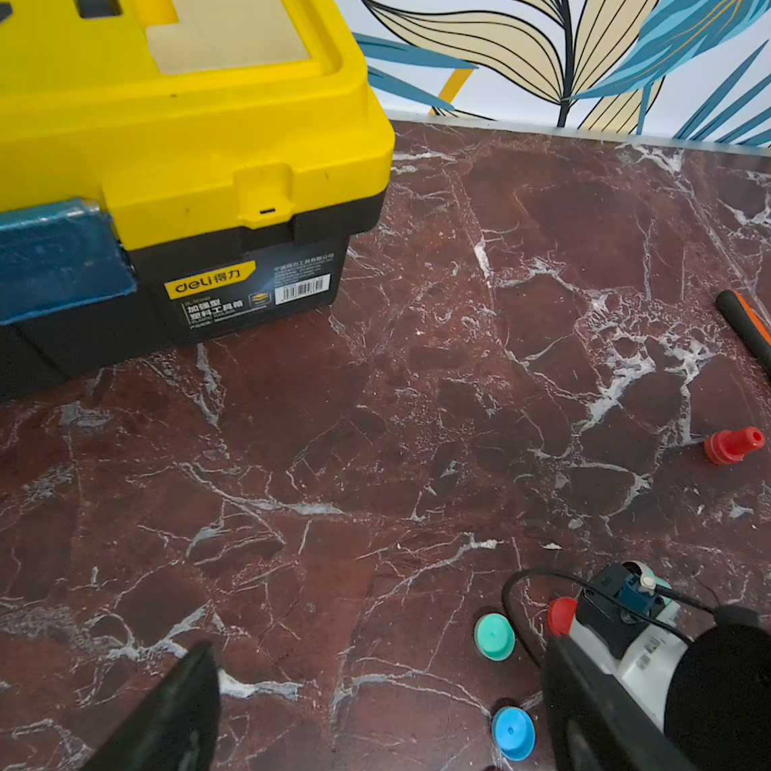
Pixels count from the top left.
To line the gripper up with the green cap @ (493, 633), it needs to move 7.6 centimeters to the right.
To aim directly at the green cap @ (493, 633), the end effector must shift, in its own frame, down.
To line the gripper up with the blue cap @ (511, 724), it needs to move 8.3 centimeters to the right.
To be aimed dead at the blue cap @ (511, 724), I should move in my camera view down.
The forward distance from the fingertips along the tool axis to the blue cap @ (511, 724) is 11.0 centimeters.
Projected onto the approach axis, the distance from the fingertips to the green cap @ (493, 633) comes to 14.6 centimeters.
